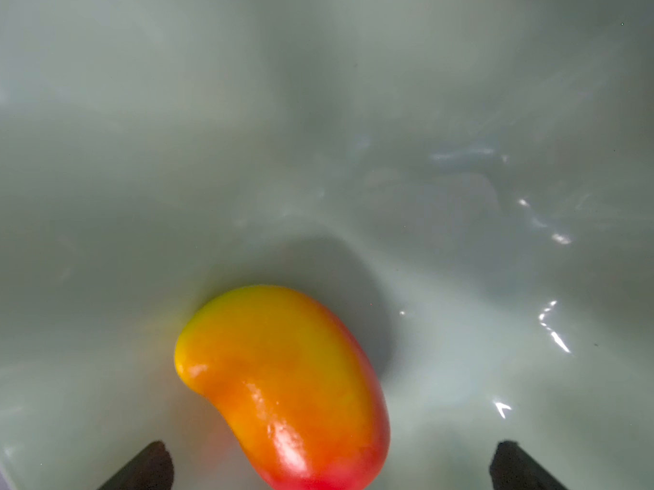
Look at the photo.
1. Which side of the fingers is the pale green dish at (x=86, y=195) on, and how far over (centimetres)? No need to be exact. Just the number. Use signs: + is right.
-5
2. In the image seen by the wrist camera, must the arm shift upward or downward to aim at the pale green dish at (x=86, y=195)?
up
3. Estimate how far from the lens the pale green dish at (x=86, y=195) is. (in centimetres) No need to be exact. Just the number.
7
